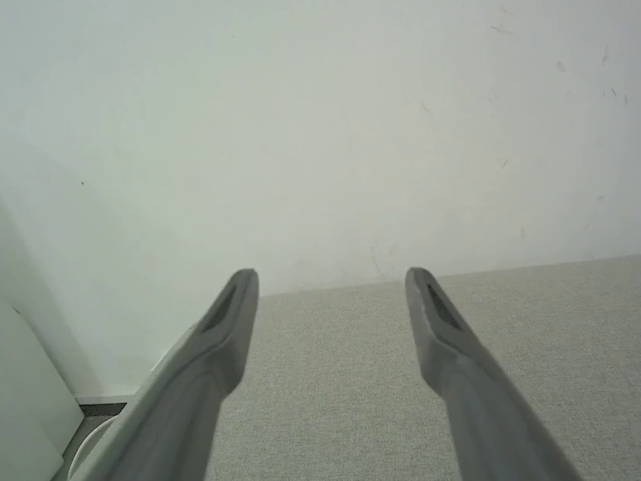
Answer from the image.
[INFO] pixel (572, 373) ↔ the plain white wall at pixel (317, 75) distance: 50.9 centimetres
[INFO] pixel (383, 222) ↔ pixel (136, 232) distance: 47.9 centimetres
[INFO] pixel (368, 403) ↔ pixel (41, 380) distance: 86.6 centimetres
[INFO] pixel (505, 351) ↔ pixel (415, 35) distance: 44.7 centimetres
